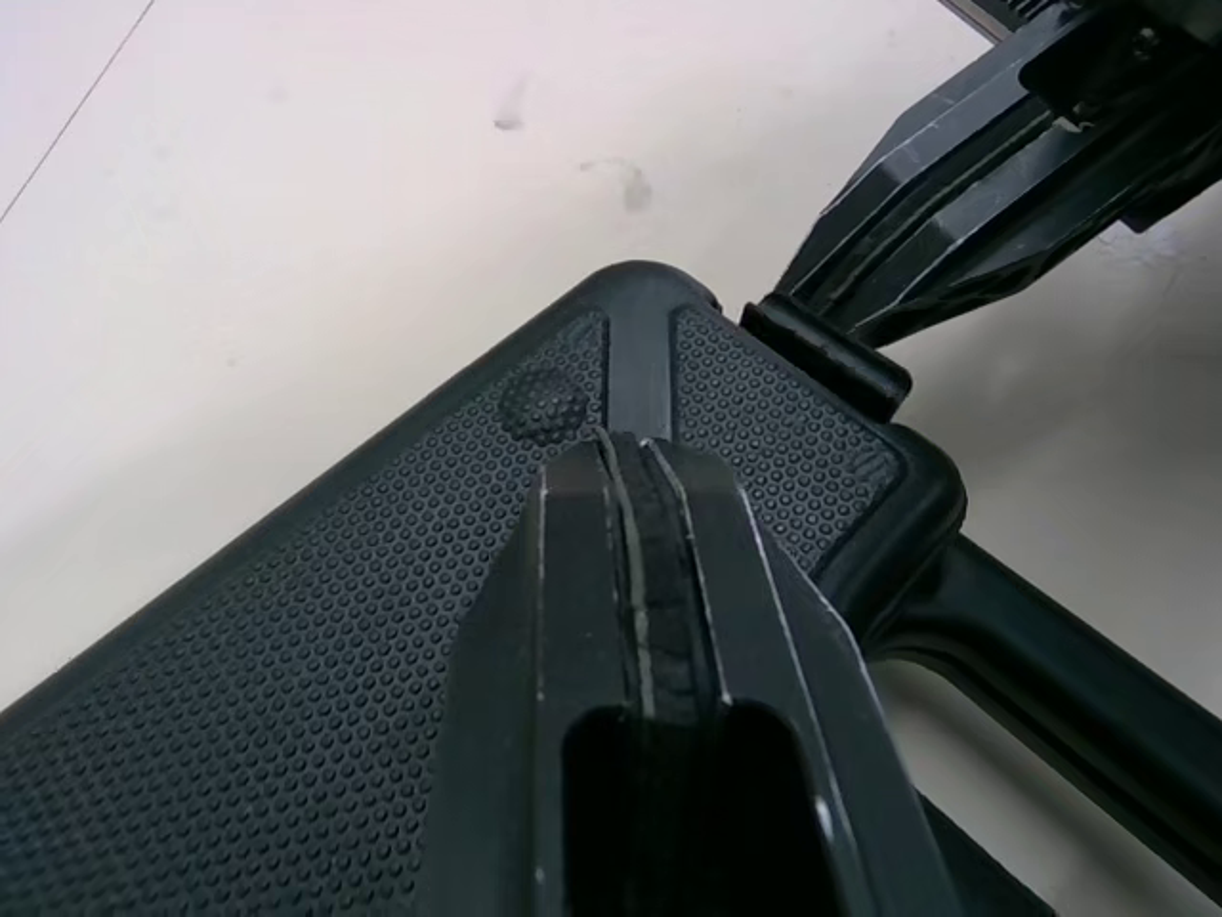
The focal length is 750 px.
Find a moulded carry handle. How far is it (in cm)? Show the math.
Position in the image: (1096, 715)
Edges: (1050, 760), (1125, 654)
Apparent size = √((1125 − 1050)² + (760 − 654)²) = 130 px
Physical size ≈ 1.8 cm
Distance from the camera = focal length × physical size / apparent size = 750 × 1.8 / 130 = 10.4 cm
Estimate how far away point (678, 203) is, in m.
0.192
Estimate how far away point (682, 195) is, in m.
0.193
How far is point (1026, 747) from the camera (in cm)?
11.7
